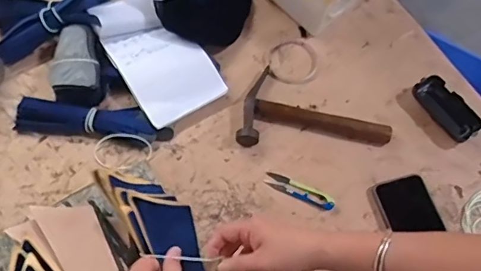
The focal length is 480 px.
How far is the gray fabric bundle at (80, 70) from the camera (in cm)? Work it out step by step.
Edges: (69, 25), (83, 106)
Actual span: about 12.4 cm
Span in pixels = sqrt((83 - 69)^2 + (106 - 25)^2) = 82 px
Distance from the camera = focal length * actual span / span in pixels = 480 * 12.4 / 82 = 72.6 cm
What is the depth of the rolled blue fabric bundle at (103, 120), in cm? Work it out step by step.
Edges: (15, 116), (171, 128)
Actual span: about 22.9 cm
Span in pixels = sqrt((171 - 15)^2 + (128 - 116)^2) = 156 px
Distance from the camera = focal length * actual span / span in pixels = 480 * 22.9 / 156 = 70.5 cm
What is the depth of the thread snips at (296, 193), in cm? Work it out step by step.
Edges: (265, 173), (335, 203)
Actual span: about 10.7 cm
Span in pixels = sqrt((335 - 265)^2 + (203 - 173)^2) = 76 px
Distance from the camera = focal length * actual span / span in pixels = 480 * 10.7 / 76 = 67.6 cm
